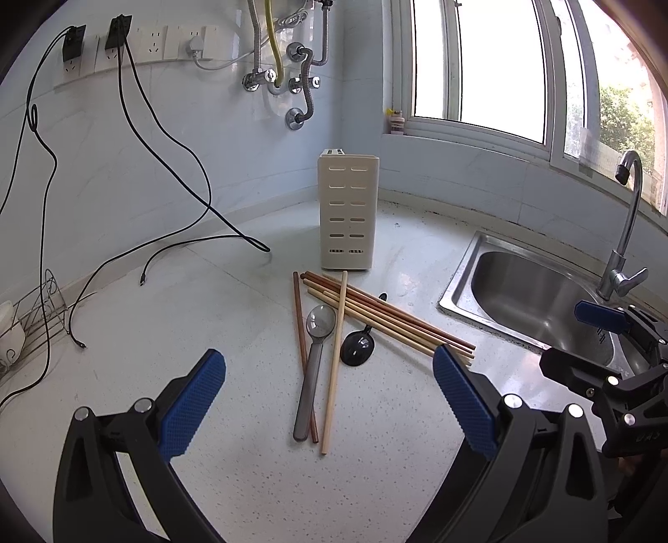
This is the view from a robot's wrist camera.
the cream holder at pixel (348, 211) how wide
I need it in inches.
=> roughly 3.0 in
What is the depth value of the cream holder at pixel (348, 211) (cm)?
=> roughly 33.1 cm
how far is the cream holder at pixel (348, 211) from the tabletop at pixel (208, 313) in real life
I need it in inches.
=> roughly 8.9 in
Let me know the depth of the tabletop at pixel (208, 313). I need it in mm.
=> roughly 297 mm
